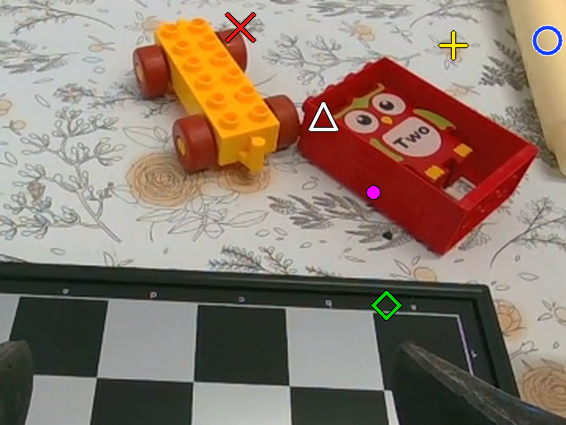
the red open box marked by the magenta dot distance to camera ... 0.315 metres
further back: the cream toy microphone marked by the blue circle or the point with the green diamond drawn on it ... The cream toy microphone marked by the blue circle
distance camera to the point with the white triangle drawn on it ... 0.315 metres
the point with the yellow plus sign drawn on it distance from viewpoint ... 0.432 metres
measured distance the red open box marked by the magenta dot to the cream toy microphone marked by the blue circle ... 0.160 metres
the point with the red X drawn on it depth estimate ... 0.418 metres
